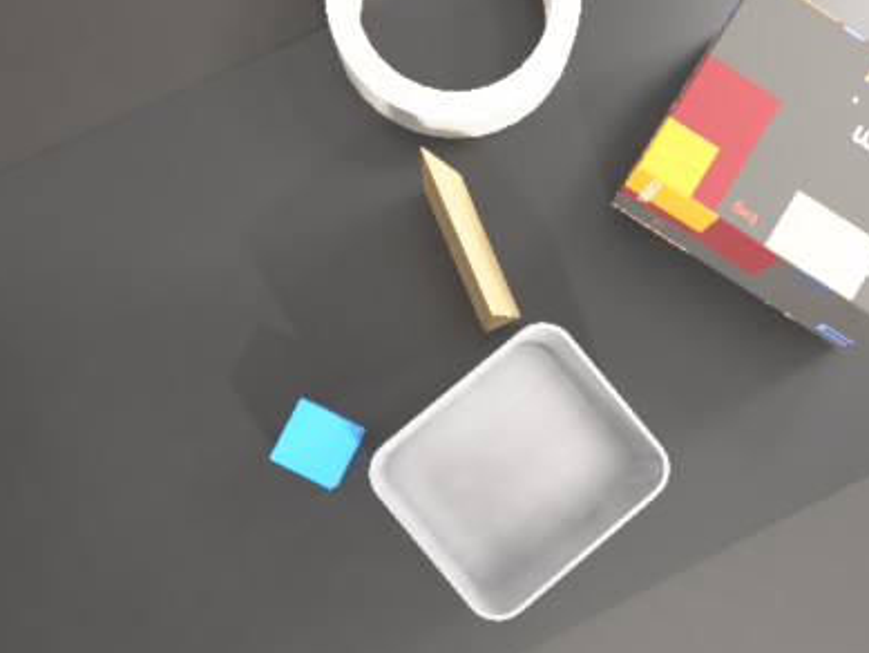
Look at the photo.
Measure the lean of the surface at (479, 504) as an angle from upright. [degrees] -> 90
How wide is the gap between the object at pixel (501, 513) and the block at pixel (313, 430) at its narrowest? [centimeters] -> 1.1
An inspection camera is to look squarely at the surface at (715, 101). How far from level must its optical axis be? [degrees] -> 90
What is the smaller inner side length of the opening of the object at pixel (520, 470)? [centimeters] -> 7.0
